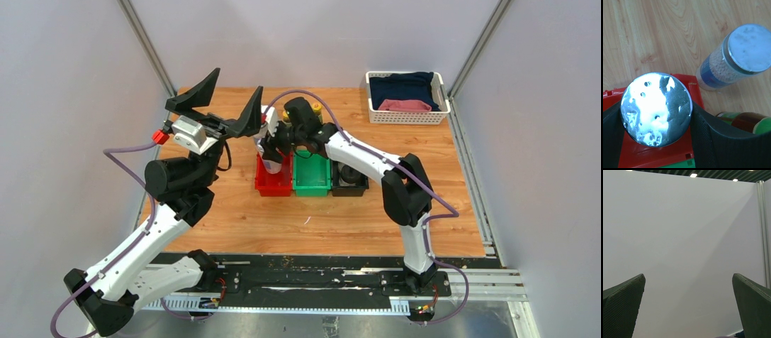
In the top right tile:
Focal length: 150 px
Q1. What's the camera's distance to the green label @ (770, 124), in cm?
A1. About 17.0 cm from the camera.

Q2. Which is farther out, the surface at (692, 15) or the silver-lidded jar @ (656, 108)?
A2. The surface at (692, 15) is the more distant one.

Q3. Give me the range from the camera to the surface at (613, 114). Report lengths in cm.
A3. That's 9.9 cm.

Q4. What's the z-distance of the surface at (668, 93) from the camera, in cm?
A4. Its depth is about 11.4 cm.

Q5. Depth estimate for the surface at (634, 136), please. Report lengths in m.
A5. The depth is 0.105 m.

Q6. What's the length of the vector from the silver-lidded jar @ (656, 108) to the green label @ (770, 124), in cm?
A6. About 12.6 cm, straight-line.

